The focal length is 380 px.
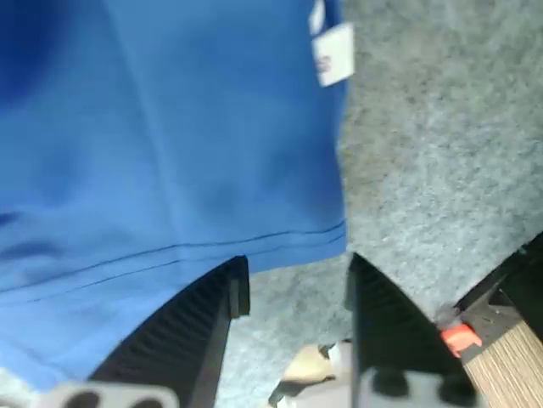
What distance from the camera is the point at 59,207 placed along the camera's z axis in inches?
5.74

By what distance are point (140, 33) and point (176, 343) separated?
9.1cm

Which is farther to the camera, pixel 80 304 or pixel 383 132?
pixel 80 304

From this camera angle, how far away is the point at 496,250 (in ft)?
0.586

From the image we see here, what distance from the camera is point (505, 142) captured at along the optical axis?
148 millimetres

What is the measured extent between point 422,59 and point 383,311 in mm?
84

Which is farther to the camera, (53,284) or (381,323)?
(53,284)

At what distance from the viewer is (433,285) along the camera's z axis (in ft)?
0.616

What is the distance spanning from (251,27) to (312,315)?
0.135 meters

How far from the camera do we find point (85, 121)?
13.1cm

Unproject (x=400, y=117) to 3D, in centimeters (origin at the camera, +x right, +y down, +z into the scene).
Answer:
(4.7, -3.2, 13.9)

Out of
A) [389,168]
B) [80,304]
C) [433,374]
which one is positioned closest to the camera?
[433,374]

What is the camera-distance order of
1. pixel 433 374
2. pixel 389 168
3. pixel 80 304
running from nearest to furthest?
pixel 433 374 → pixel 389 168 → pixel 80 304

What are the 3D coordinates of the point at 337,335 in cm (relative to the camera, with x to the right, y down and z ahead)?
(3.5, 6.8, 20.1)

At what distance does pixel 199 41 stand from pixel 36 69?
52mm

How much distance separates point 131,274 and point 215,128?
7.9 cm

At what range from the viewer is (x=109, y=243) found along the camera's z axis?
159mm

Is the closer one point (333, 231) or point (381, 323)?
point (381, 323)

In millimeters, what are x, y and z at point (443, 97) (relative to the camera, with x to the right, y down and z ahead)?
(61, -38, 136)

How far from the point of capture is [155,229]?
0.516 feet

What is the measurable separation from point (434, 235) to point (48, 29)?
16.4 cm

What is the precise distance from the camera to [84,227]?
15.3 cm

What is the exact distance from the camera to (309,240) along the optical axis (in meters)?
0.167
